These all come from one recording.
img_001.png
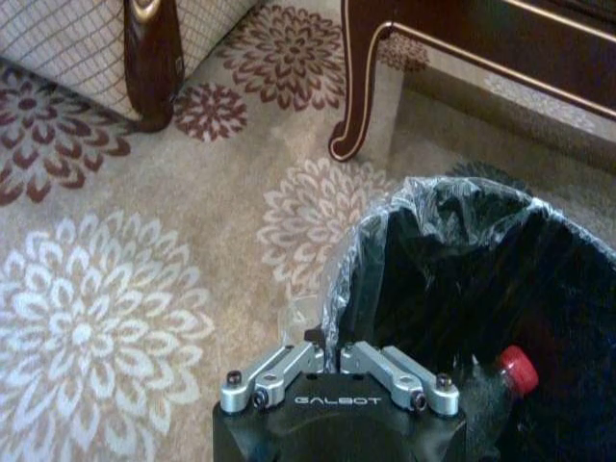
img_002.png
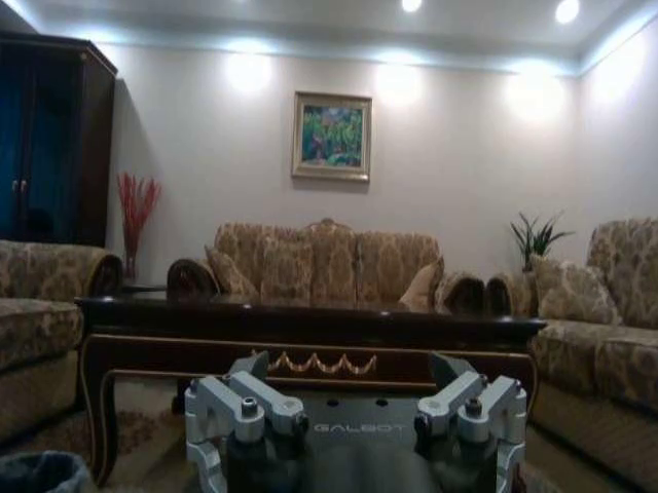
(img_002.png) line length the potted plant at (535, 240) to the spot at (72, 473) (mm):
3410
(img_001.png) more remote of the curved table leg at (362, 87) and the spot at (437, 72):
spot at (437, 72)
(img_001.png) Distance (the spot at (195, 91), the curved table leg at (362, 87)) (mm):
516
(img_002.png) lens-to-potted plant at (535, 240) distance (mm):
3046
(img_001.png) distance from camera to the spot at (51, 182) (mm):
694
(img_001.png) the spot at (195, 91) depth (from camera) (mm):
945
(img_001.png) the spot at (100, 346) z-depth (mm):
539
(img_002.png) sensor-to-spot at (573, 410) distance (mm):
1524
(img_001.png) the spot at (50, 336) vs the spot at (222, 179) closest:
spot at (50, 336)
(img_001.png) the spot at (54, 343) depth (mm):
528
